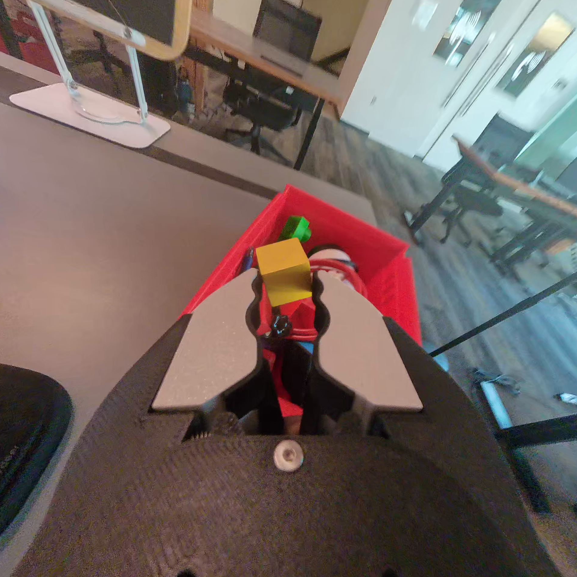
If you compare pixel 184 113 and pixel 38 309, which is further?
pixel 184 113

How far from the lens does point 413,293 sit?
0.998 feet

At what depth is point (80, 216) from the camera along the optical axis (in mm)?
329

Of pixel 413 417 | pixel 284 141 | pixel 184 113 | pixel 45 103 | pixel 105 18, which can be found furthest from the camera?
pixel 284 141

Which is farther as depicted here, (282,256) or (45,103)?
(45,103)

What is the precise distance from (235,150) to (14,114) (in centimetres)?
38.9

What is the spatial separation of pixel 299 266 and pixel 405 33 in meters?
4.898

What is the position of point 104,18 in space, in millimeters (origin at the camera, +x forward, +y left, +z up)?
(362, 275, 404)

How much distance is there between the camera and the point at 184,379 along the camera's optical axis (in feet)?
0.227

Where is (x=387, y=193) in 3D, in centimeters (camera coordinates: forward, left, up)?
(284.4, -115.3, 111.7)

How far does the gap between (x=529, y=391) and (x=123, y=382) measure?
2220mm

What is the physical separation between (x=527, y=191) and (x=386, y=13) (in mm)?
3288

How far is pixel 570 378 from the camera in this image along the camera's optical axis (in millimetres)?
1754

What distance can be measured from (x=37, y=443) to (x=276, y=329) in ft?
0.637

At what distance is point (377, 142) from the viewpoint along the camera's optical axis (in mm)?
4139

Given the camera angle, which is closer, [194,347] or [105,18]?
[194,347]

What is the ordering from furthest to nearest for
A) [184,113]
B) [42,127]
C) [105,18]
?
[184,113]
[42,127]
[105,18]

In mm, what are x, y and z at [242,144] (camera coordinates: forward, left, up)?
(2056, 395, 1220)

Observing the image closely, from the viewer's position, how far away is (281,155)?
85.80 inches

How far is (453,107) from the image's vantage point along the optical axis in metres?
3.801

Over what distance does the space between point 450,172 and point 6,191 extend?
3.019 meters

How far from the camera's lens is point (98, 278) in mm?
285

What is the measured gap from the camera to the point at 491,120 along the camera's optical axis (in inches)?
83.71
